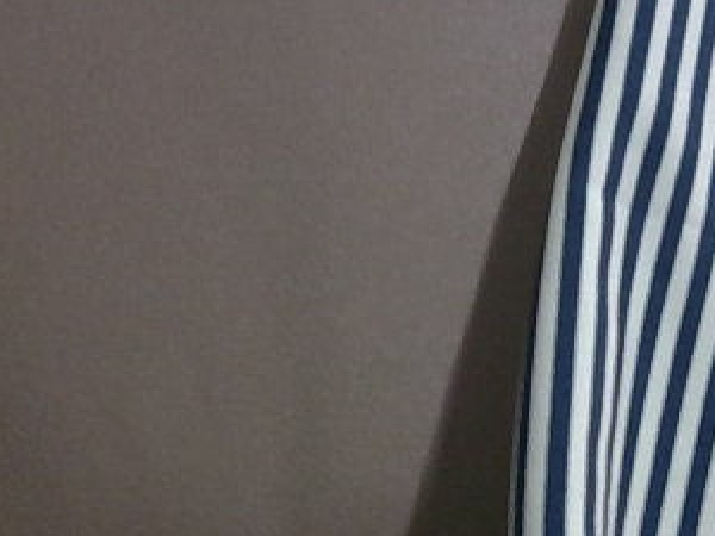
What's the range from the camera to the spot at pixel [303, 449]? 166 mm
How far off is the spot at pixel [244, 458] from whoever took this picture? 164 mm
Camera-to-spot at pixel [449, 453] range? 172 mm
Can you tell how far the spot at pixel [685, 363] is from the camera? 183 mm
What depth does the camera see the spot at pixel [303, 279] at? 171 mm
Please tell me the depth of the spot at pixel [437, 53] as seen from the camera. 184 mm
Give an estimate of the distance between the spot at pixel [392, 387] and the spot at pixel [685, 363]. 52 mm
